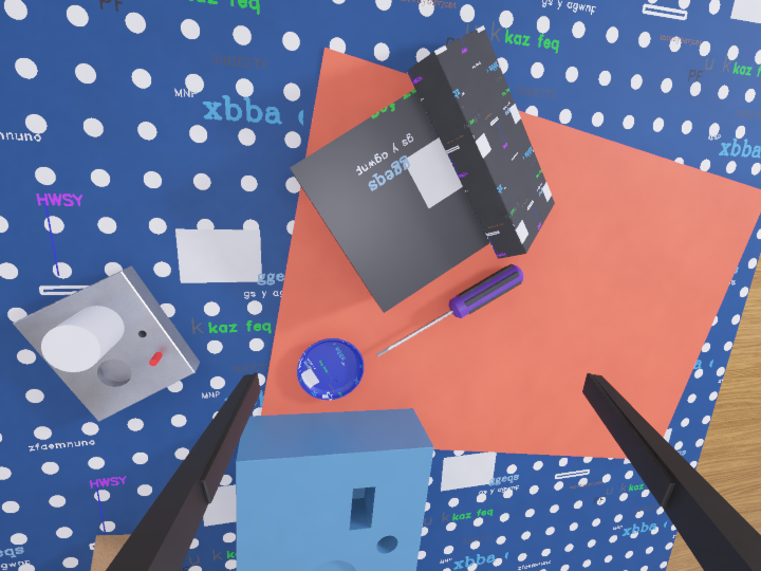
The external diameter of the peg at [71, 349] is 2.9 cm.
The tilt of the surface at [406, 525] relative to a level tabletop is 0 deg.
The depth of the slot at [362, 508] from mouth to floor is 2.9 cm.
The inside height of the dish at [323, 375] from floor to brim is 0.6 cm.
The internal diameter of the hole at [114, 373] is 2.0 cm.
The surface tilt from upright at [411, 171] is 90 deg.
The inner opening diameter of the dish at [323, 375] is 5.0 cm.
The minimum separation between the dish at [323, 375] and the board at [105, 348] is 7.0 cm.
